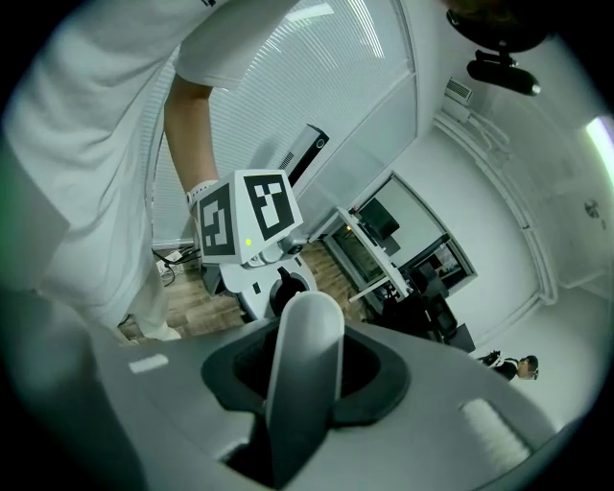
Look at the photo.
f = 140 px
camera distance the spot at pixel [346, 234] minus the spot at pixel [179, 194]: 2.42 m
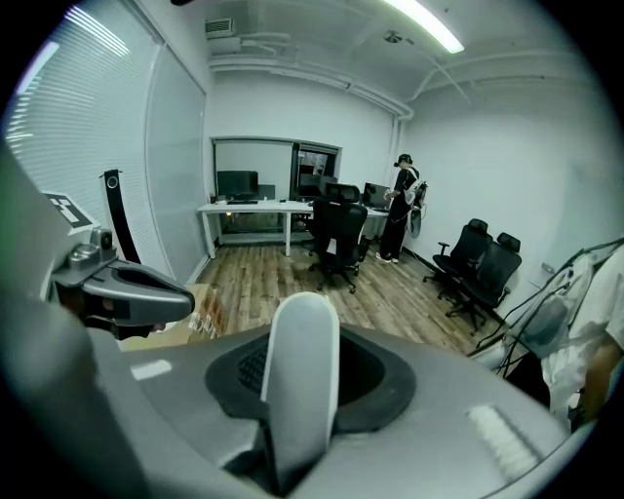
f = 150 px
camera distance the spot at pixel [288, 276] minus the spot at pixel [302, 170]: -0.65 m
